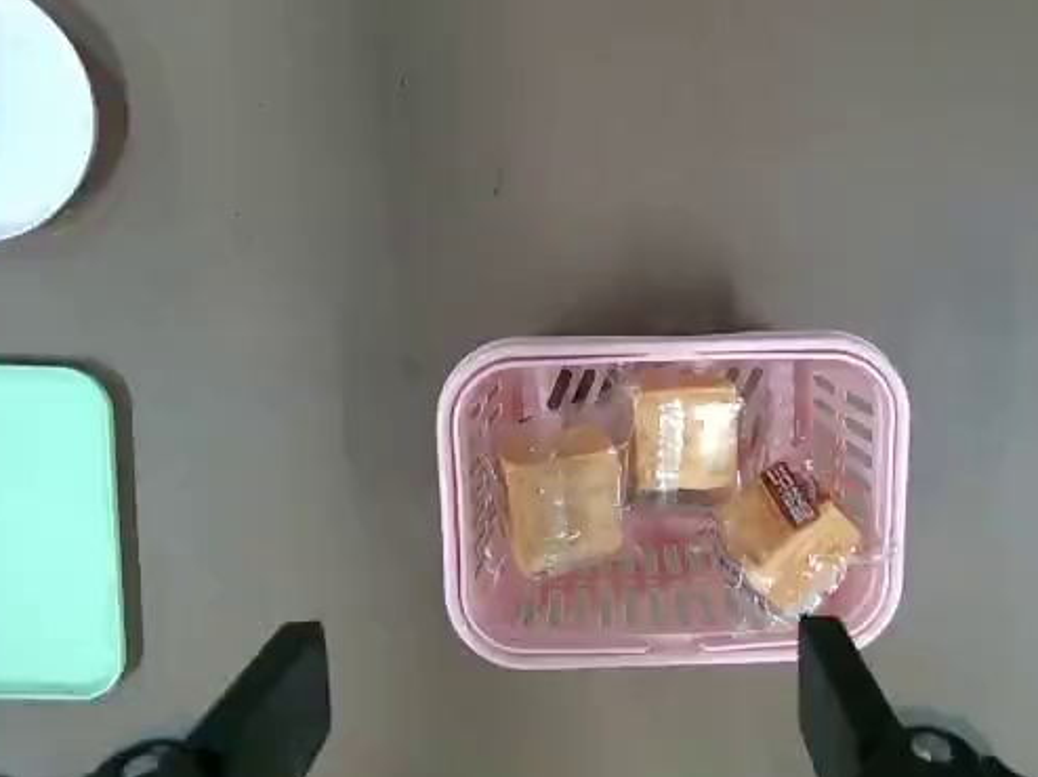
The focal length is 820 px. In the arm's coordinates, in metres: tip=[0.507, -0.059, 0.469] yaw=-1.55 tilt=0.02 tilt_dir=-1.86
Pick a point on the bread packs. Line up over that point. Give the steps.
Bread packs: at (665, 473)
Going straight down, the gripper lands at: (592, 338)
Error right in the picture ≈ 0.047 m
Error up in the picture ≈ -0.077 m
Picture right, in the arm's axes = (cos(yaw), sin(yaw)) = (cos(-1.55), sin(-1.55)) = (0.021, -1.000)
Picture up, in the arm's axes = (-sin(yaw), cos(yaw)) = (1.000, 0.021)
Move = error right × picture right + error up × picture up = 0.047 × (0.021, -1.000) + (-0.077) × (1.000, 0.021) = (-0.076, -0.049) m
Goal = tip + move = (0.507, -0.059) + (-0.076, -0.049) = (0.431, -0.108) m
Distance to move = √((-0.076)² + (-0.049)²) = 0.090 m
Lined up to begin with (within 0.02 m)? 0.090 ≥ 0.02, so no
